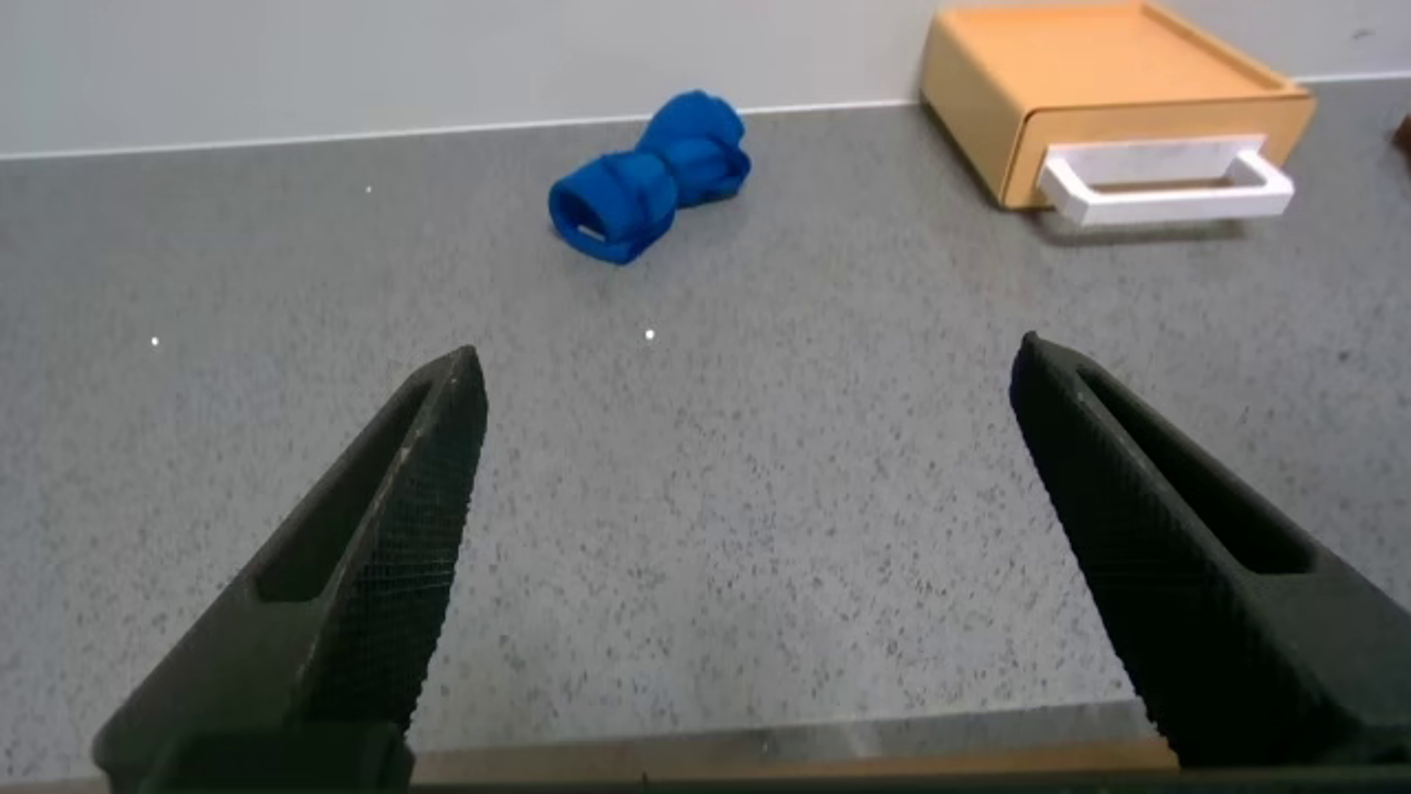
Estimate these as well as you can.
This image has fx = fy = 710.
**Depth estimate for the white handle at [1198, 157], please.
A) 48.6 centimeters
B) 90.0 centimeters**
A

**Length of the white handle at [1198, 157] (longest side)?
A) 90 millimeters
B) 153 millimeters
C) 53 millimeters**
B

